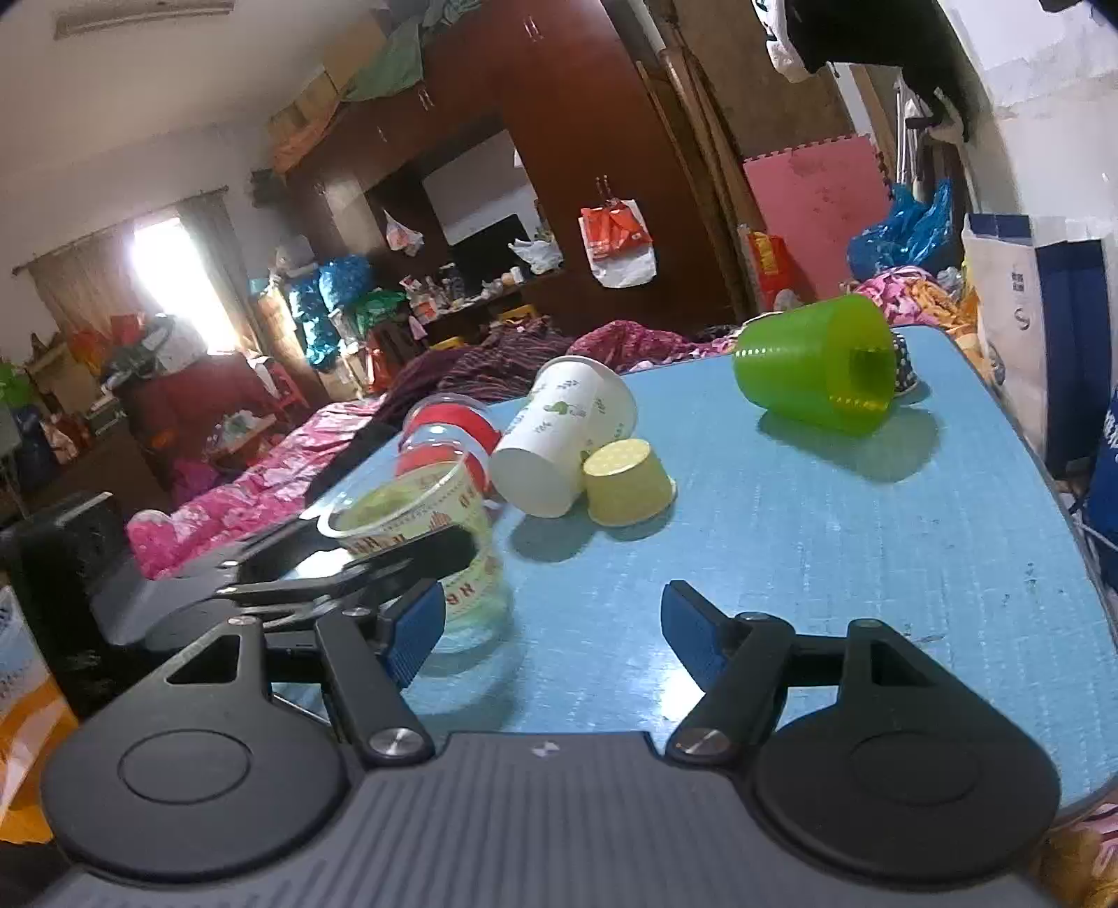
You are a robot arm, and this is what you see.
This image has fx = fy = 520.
Do you know how wide the small yellow cup seen at (x=630, y=487) is? Roughly 4.1 cm.
Tell me the distance between the small yellow cup seen at (x=630, y=487) and the green plastic cup seen at (x=821, y=364). About 11.4 cm apart.
Of the two, the green plastic cup seen at (x=821, y=364) and the white paper cup seen at (x=580, y=408), which one is farther back? Looks like the white paper cup.
